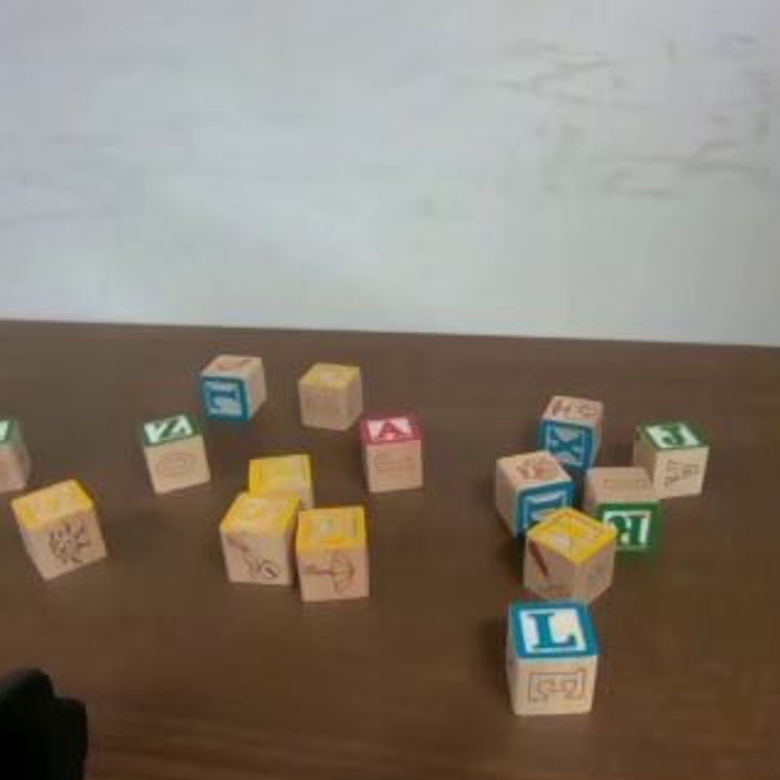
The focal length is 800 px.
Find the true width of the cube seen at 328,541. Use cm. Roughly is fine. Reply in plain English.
My estimate is 3 cm.
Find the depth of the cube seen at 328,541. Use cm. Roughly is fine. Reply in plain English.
About 35 cm.
